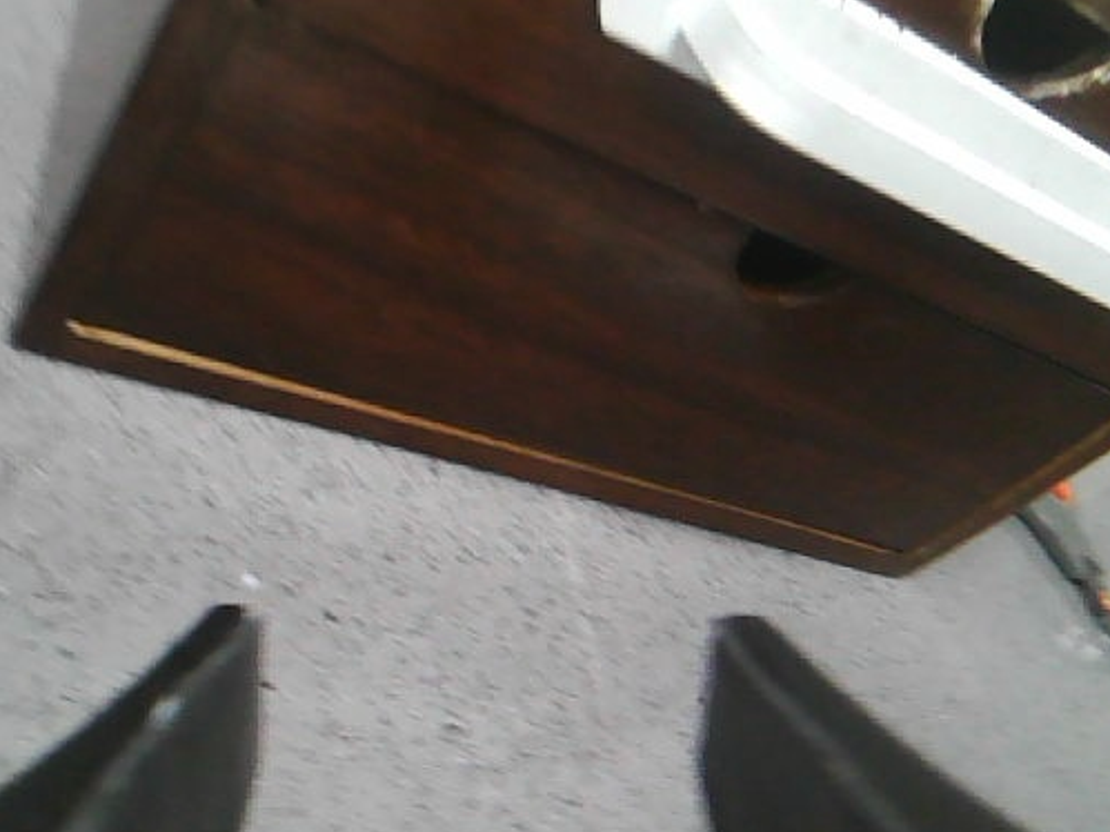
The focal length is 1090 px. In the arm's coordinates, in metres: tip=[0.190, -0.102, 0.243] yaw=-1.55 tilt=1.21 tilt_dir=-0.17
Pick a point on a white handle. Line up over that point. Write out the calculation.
White handle: at (841, 85)
Where the gripper would land: below the picture
Error right in the picture: about 0.072 m
Error up in the picture: about 0.154 m
Picture right, in the arm's axes = (cos(yaw), sin(yaw)) = (cos(-1.55), sin(-1.55)) = (0.021, -1.000)
Picture up, in the arm's axes = (-sin(yaw), cos(yaw)) = (1.000, 0.021)
Move = error right * picture right + error up * picture up = 0.072 * (0.021, -1.000) + 0.154 * (1.000, 0.021) = (0.156, -0.069) m
Goal = tip + move = (0.190, -0.102) + (0.156, -0.069) = (0.346, -0.171) m
Length of the move = sqrt(0.156^2 + (-0.069)^2) = 0.171 m
Lined up before the move (within 0.02 m)? 0.171 >= 0.02, so no
